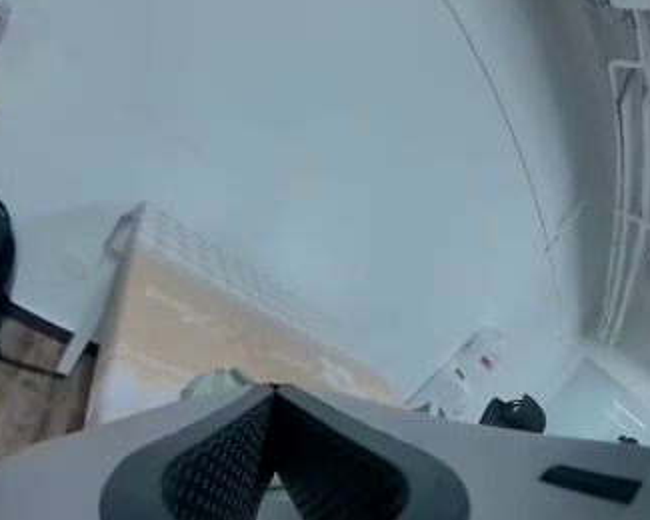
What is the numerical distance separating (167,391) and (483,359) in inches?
91.42

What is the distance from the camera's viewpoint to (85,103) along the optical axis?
2.127 ft

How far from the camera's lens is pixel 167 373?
1.177ft

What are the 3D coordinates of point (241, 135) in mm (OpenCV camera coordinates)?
(-270, -413, 914)

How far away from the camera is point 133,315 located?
393mm

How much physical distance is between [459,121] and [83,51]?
1.498 metres

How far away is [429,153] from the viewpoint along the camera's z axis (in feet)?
4.237

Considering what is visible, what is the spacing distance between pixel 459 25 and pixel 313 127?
33.29 inches

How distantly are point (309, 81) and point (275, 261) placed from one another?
68.7 centimetres

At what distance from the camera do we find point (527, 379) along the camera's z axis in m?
3.676

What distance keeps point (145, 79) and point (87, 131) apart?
24.3 centimetres

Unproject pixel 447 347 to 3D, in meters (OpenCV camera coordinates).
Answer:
(0.884, 0.628, 2.135)

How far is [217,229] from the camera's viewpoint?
1.022 m

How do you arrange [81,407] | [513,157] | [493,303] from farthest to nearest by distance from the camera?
[493,303]
[513,157]
[81,407]

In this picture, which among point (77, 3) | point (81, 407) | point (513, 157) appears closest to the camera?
point (77, 3)

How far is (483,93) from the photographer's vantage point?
1.287 metres

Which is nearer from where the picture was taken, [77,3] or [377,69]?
[77,3]

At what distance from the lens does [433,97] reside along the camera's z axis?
117.6 cm

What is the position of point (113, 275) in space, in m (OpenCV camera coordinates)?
(-0.749, 0.066, 0.915)

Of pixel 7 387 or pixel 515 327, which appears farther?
pixel 515 327

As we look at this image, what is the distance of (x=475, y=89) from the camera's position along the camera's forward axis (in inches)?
49.50

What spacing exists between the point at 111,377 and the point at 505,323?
9.250 feet

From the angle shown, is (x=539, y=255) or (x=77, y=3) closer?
(x=77, y=3)
